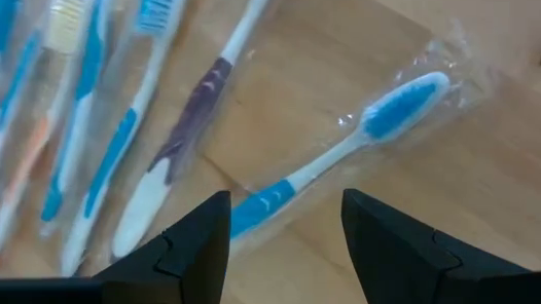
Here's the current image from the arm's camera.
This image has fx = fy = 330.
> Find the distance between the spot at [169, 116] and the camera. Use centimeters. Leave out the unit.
15.0
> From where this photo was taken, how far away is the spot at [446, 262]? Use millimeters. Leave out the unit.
63
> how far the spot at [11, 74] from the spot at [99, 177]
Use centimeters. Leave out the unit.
7.9
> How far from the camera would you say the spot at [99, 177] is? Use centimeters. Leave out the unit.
16.3
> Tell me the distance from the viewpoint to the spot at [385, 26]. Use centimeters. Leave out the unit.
11.8
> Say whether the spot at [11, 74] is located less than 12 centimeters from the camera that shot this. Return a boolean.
False
